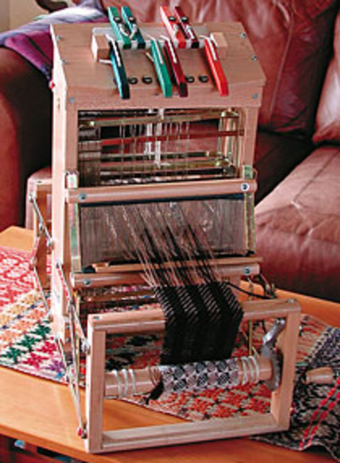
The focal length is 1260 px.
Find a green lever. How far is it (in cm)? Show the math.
Position in the image: (161, 68)
Edge pixels: (153, 38), (169, 97)
Span in pixels = √((169 - 153)² + (97 - 38)²) = 61 px
Physical span ≈ 9.7 cm
Distance from the camera = focal length · physical span / span in pixels = 1260 · 9.7 / 61 = 200.4 cm
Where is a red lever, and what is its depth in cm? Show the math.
Position in the image: (215, 66)
Edge pixels: (206, 37), (225, 96)
Span in pixels = √((225 - 206)² + (96 - 37)²) = 62 px
Physical span ≈ 9.9 cm
Distance from the camera = focal length · physical span / span in pixels = 1260 · 9.9 / 62 = 201.2 cm
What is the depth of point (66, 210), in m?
2.092
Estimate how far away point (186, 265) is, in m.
2.060
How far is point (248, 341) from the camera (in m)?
2.195
